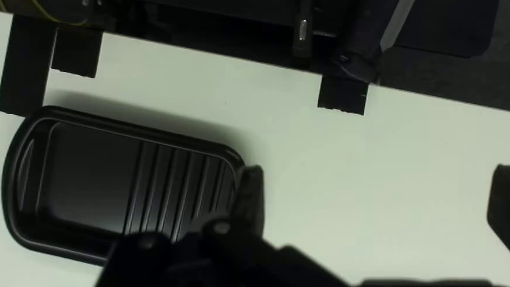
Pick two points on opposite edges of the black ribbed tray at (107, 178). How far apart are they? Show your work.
True span ≈ 21.1 cm
Edge pixels: (3, 168), (205, 215)
Apparent span = √((205 − 3)² + (215 − 168)²) = 207 px
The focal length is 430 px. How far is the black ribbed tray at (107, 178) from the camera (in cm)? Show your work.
Distance = focal length × true span ÷ apparent span = 430 × 21.1 ÷ 207 = 43.8 cm
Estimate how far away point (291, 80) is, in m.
0.46
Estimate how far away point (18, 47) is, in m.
0.46
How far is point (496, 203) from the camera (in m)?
0.16
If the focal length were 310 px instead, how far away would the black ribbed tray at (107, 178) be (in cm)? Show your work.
Distance = focal length × true span ÷ apparent span = 310 × 21.1 ÷ 207 = 31.6 cm
